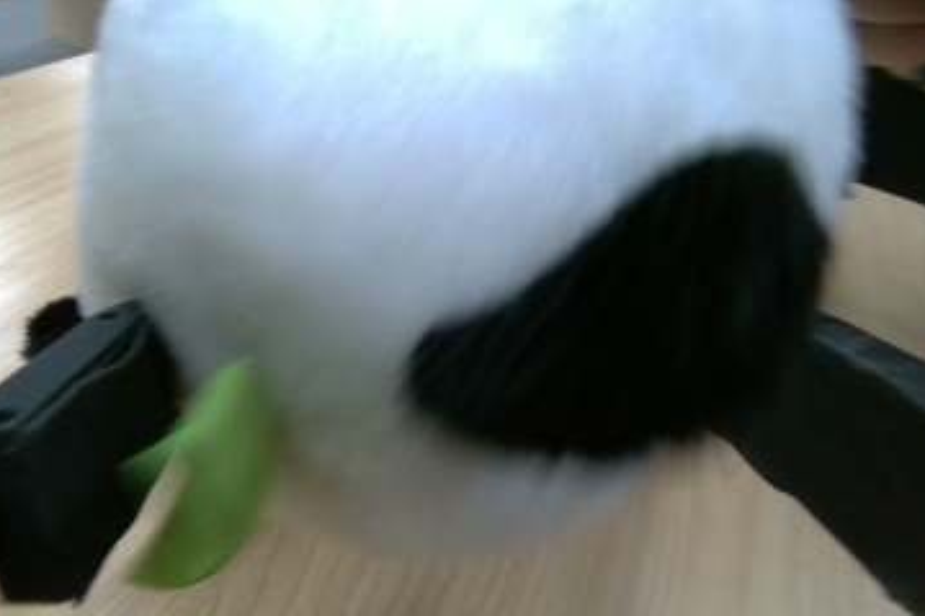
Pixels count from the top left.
Q: Nudging the black ear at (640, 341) so it sits further from the image's vertical centre line means moving it which way, left or right?
A: right
Q: Pushed sideways the long way to the frame's border, which border does the black ear hit, right or left?
A: left
Q: If a spotlight sweeping sideways lit the green felt leaf first and then the plush panda, which way was it moving, left or right?
A: right
Q: Is pulling the green felt leaf to the right in the photo a way to move it away from the plush panda?
A: no
